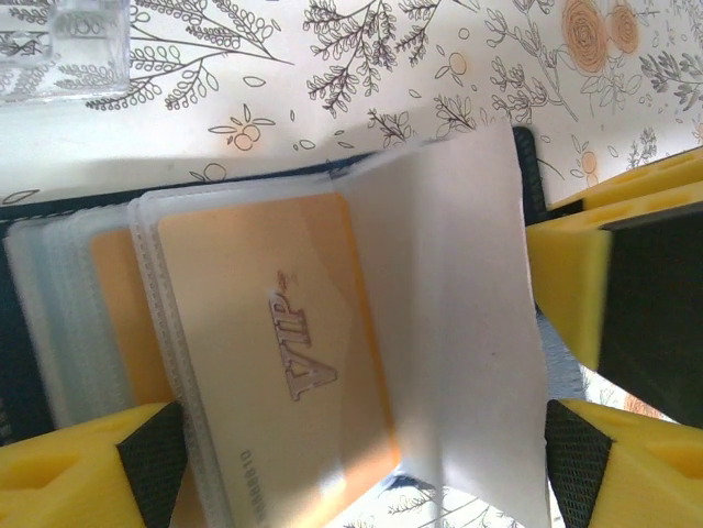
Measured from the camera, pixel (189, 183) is 0.113 m away.
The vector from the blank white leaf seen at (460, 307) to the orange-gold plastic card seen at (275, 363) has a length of 0.046 m.
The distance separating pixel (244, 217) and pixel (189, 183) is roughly 0.025 m.
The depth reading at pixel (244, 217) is 0.100 m.
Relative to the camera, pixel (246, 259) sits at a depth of 0.100 m.
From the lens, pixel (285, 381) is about 0.103 m away.
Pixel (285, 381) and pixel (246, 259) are 0.031 m apart.
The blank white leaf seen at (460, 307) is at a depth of 0.100 m.
